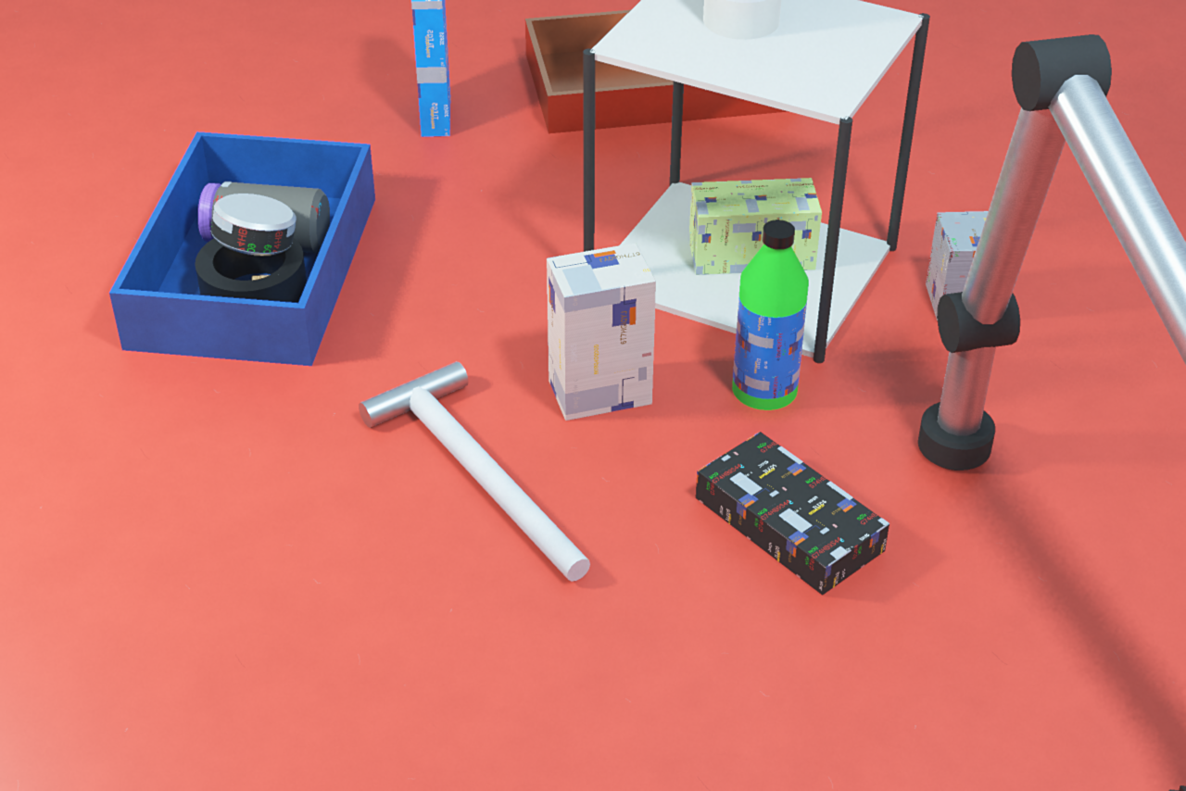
Estimate how far the can at pixel 253,224 lies from the hammer at pixel 474,459 in the physical scene.
A: 0.37 metres
B: 0.22 metres
A
How far is the box at pixel 432,67 away from pixel 674,732?
A: 3.33 metres
B: 1.76 metres
C: 0.93 metres
C
What's the distance to pixel 871,531 from the camera position?
A: 0.81 metres
B: 1.55 metres
C: 0.42 metres
B
